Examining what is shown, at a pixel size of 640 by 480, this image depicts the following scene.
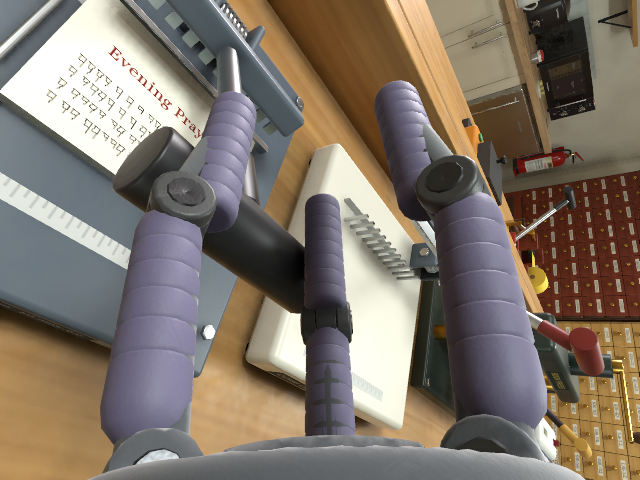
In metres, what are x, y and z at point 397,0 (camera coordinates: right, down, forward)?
(0.088, -0.271, 0.443)

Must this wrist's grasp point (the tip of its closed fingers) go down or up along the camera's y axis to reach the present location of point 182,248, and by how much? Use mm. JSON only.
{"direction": "down", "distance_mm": 26}

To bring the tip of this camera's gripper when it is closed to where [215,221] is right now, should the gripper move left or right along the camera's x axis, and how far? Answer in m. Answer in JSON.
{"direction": "left", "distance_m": 0.025}

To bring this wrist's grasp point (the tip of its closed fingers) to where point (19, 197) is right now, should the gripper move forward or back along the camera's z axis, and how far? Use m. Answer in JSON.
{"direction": "forward", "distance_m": 0.080}

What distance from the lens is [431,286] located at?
0.694m

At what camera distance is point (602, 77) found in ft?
8.976

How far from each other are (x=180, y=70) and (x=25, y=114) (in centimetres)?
11.3

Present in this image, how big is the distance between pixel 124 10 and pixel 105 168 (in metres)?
0.111

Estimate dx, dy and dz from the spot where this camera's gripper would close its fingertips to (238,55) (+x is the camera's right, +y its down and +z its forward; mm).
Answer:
(-55, -101, 138)

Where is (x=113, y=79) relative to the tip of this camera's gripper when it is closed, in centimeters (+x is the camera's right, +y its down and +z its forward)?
(-13.0, -7.7, 12.0)

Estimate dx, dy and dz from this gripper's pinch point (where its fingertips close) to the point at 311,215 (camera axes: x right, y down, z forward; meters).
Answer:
(-0.003, 0.015, 0.019)

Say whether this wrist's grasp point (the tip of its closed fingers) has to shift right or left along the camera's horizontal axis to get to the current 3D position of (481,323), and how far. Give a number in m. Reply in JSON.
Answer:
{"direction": "right", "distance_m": 0.027}

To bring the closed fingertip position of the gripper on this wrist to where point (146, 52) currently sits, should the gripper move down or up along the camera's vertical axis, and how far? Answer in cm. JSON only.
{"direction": "up", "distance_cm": 10.5}

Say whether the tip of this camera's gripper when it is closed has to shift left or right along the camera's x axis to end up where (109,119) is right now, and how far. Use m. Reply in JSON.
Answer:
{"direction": "left", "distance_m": 0.130}

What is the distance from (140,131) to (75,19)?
7.0cm

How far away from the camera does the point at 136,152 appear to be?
0.372 feet

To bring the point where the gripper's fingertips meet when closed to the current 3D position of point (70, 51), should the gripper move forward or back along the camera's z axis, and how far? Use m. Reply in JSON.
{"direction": "forward", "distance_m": 0.101}

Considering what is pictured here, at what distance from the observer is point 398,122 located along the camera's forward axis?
0.104 metres

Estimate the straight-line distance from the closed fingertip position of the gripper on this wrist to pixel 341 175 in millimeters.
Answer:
320

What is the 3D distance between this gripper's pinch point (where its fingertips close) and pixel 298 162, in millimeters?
335
